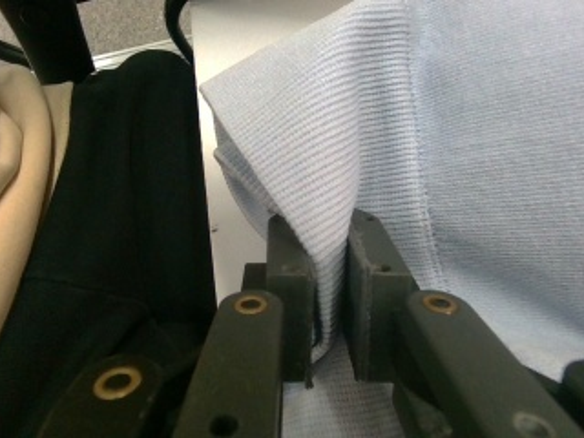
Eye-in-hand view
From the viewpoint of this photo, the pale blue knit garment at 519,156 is 99 mm away.
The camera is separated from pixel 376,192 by 106 mm.
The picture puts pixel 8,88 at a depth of 277 mm.
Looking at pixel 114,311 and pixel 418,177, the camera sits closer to pixel 418,177.
